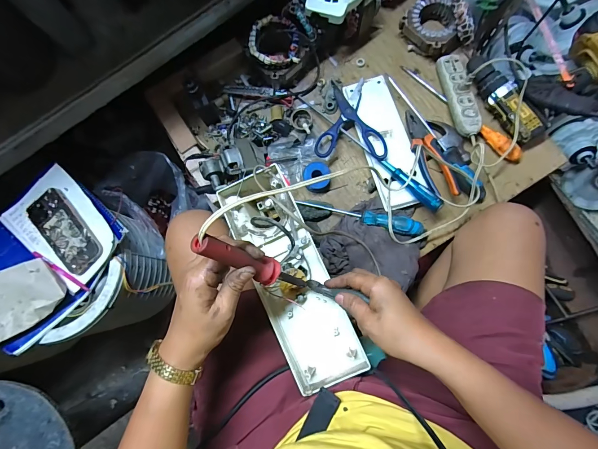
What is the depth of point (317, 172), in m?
0.604
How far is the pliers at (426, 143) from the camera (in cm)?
59.4
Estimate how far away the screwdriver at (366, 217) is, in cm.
59.3
